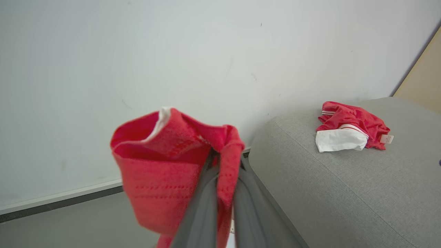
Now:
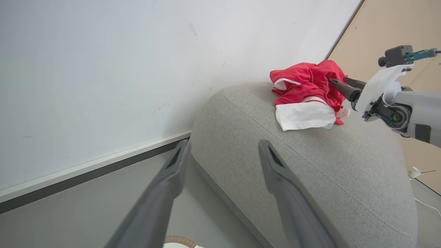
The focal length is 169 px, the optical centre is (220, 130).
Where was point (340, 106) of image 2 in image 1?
[384, 133]
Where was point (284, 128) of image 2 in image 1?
[320, 150]
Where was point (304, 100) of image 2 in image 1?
[340, 127]
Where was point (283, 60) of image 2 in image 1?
[344, 83]
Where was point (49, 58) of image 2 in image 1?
[175, 105]
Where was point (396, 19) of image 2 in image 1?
out of view
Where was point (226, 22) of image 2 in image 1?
[280, 66]
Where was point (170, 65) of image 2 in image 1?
[237, 101]
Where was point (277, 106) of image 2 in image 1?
[317, 131]
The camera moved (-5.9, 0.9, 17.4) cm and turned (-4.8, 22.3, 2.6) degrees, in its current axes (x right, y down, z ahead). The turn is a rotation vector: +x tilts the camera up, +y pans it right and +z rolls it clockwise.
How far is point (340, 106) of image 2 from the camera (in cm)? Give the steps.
Match in image 1: (384, 133)
Lens distortion: too large to triangulate
Estimated depth ≈ 42.8 cm
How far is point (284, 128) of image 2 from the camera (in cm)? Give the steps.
Match in image 1: (320, 150)
Lens distortion: small
With the camera's turn undone = (320, 150) rotated by (4.8, -22.3, -2.6) degrees = (245, 131)
Shift in x = 245 − 284 = -39 px
Pixels from centre = 245 − 220 = 25 px
Depth = (focal length × move right − pixels from centre × move ahead) / shift = (169 × (-5.9) − 25 × 17.4) / (-39) = (-997.1 − 435) / (-39) = -1432.1 / (-39) = 36.7 cm
